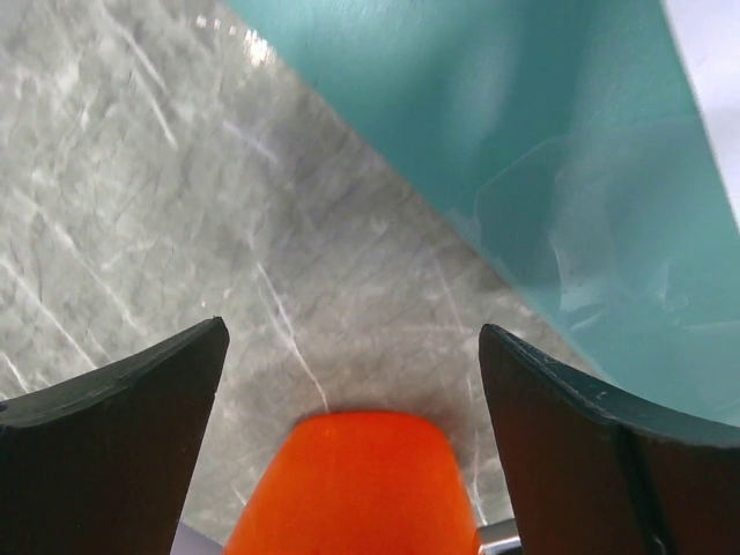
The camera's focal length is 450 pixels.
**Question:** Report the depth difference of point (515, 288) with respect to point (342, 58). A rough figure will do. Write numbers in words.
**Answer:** Thirty-seven millimetres.

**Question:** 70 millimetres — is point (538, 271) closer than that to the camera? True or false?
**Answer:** False.

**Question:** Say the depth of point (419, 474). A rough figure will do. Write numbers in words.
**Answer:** One hundred seventy-nine millimetres.

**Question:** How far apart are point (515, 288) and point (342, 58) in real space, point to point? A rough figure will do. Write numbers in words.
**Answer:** Ninety-six millimetres.

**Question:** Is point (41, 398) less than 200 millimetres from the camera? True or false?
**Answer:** True.

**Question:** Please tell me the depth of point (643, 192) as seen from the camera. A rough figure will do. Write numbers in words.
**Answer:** One hundred thirty-seven millimetres.

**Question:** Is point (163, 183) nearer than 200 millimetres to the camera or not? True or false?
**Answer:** True.

